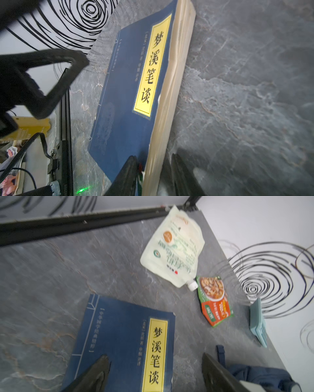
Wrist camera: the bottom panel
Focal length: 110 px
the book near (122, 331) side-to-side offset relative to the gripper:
4.5 cm left.
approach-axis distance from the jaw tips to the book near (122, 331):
5.4 cm.
